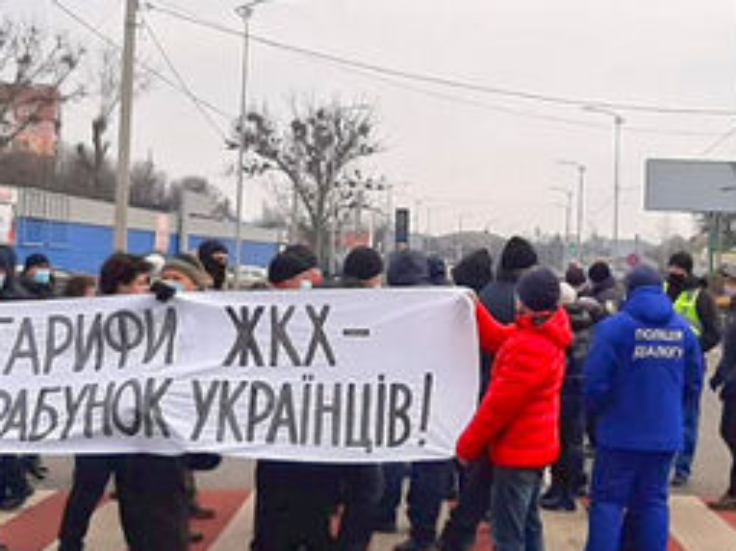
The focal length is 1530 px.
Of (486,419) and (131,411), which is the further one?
(131,411)

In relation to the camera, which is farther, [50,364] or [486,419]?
[50,364]

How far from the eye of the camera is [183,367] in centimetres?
901

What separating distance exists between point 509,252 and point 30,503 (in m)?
4.82

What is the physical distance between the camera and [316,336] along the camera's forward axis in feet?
30.0

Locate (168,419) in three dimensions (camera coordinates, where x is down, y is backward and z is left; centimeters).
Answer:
(81, -864, 109)

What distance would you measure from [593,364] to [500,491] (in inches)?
38.5

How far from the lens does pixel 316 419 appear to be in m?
8.87

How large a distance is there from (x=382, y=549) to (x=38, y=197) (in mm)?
52332

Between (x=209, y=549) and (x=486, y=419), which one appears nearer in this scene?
(x=486, y=419)

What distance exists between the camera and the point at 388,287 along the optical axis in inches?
384

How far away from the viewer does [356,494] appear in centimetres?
892

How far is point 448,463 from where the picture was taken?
1014cm

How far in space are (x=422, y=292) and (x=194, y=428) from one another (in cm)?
154

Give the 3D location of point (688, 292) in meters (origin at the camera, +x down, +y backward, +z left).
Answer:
(0.16, -14.08, -2.99)

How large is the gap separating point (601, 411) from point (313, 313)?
2062 mm

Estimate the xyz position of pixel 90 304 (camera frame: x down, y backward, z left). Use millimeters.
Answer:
(180, -9350, 1630)

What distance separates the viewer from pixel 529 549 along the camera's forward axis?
24.4 feet

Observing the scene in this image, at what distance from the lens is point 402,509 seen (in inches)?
471

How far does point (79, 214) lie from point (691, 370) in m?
57.2

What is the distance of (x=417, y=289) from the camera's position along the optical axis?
9032 millimetres
